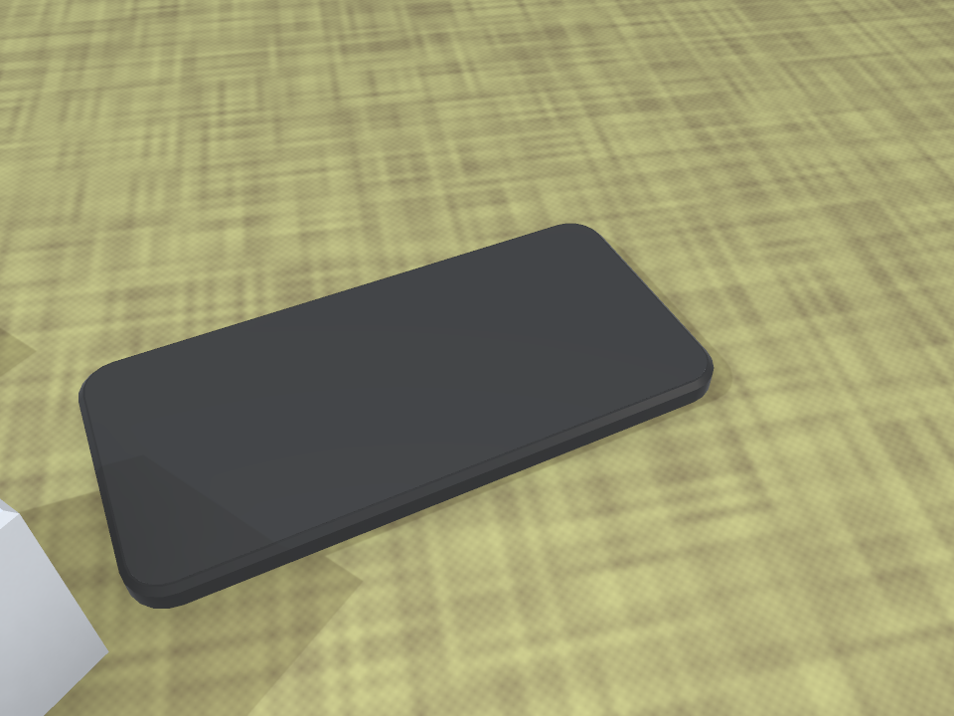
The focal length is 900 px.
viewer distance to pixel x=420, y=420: 0.217 m
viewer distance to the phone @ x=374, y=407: 0.219 m
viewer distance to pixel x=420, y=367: 0.228 m
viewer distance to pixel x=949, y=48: 0.361 m
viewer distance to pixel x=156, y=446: 0.211 m
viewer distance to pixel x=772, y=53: 0.358 m
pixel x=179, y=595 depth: 0.187 m
